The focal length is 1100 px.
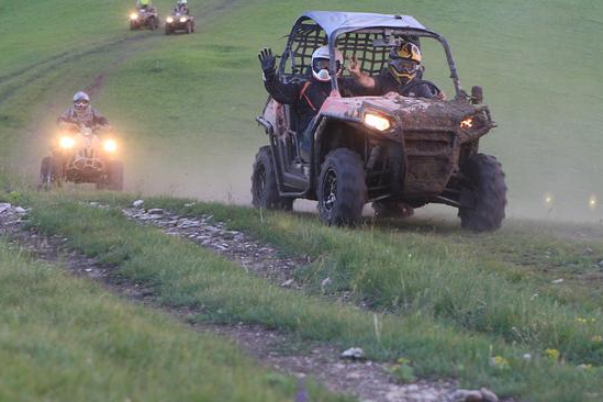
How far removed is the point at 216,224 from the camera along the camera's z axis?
12.9 m

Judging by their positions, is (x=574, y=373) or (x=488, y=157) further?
(x=488, y=157)

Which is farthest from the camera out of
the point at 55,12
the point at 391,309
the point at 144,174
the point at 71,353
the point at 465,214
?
the point at 55,12

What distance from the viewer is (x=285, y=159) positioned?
1468 cm

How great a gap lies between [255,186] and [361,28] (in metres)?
3.73

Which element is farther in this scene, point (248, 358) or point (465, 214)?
point (465, 214)

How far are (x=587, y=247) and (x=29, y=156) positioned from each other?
59.4ft

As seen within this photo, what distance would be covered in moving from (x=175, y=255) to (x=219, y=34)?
1310 inches

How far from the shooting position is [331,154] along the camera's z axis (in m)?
12.5

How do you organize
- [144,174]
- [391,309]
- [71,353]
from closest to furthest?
[71,353]
[391,309]
[144,174]

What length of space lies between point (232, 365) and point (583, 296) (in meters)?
3.77

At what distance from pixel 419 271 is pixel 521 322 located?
1.45 m

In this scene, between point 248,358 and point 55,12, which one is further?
point 55,12

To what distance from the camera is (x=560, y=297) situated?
29.4 ft

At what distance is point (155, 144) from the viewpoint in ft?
92.3

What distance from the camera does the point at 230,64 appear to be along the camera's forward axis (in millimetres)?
36694

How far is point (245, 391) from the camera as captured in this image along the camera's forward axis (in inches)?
222

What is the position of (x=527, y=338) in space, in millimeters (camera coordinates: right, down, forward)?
(1569, 956, 7630)

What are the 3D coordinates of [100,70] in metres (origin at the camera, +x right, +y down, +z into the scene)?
(-6.78, -4.40, 37.34)

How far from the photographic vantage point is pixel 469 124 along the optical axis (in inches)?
485

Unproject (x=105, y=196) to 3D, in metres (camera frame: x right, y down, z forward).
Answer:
(-2.89, -0.08, 16.44)

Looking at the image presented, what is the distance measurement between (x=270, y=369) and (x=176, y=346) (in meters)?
0.58

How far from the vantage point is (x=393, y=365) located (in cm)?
699
